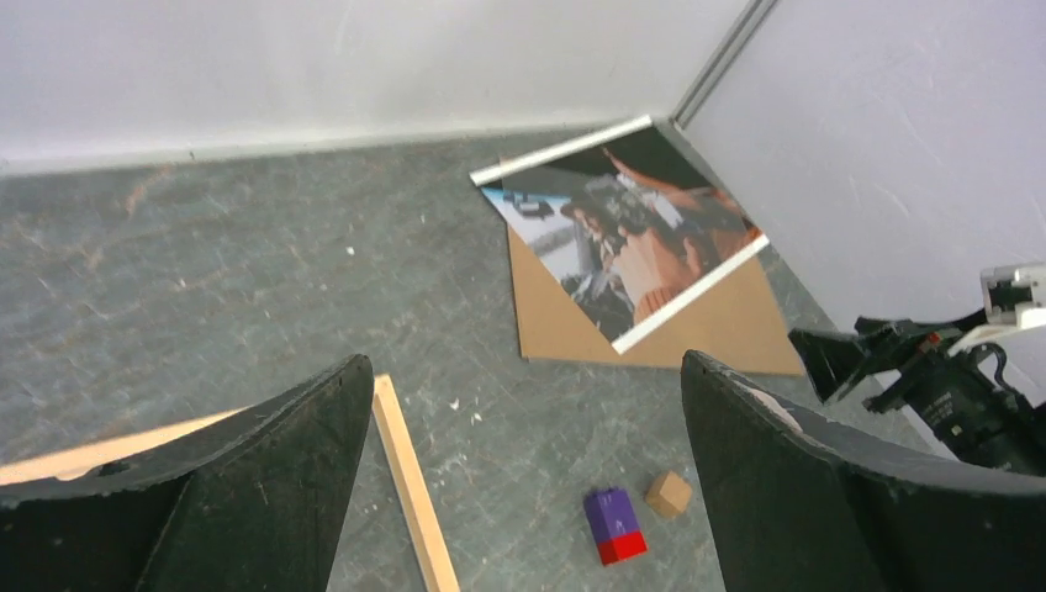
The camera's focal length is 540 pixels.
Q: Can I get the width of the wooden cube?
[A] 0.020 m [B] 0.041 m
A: B
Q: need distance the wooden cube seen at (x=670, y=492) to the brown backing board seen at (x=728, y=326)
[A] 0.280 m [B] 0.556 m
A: A
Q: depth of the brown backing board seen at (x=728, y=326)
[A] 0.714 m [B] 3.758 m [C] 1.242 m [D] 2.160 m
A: A
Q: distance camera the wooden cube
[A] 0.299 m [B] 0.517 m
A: B
